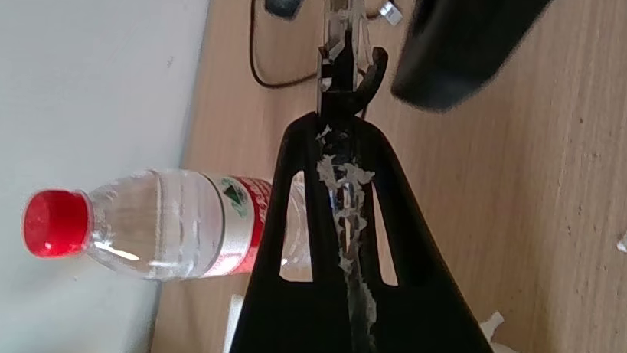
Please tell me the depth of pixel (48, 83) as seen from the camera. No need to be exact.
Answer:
It's about 16 in away.
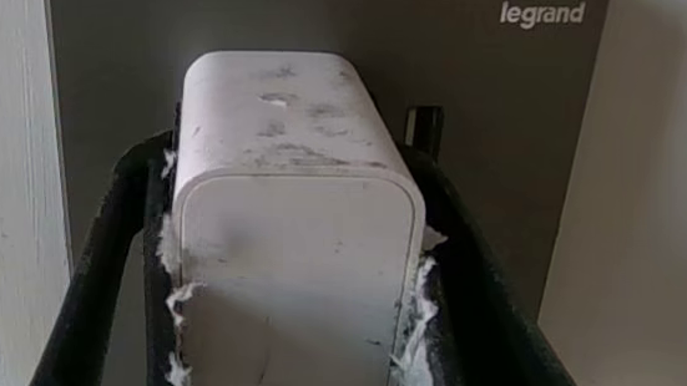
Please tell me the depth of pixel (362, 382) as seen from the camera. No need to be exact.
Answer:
It's about 4 in away.
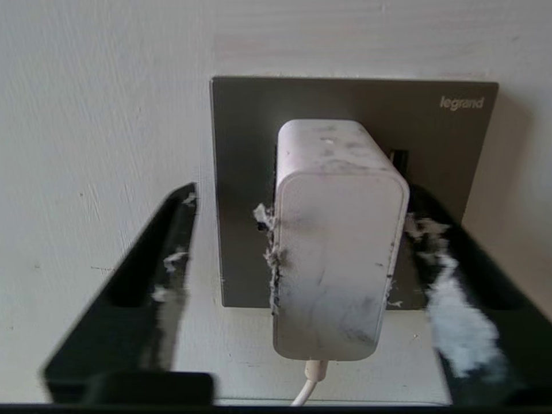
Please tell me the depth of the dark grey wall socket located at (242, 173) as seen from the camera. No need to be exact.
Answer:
It's about 5 in away.
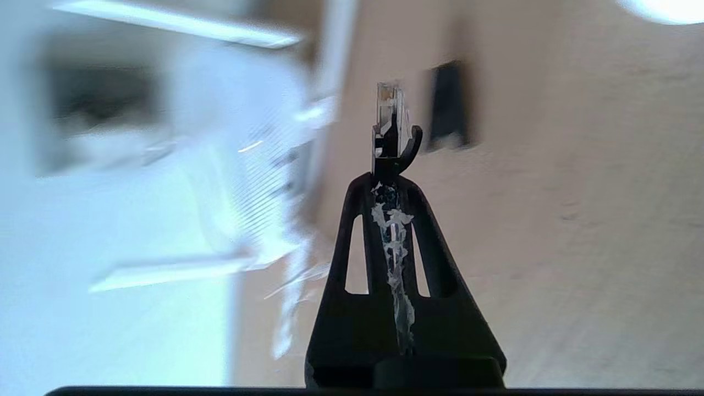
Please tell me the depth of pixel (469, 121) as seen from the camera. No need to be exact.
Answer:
It's about 10 in away.
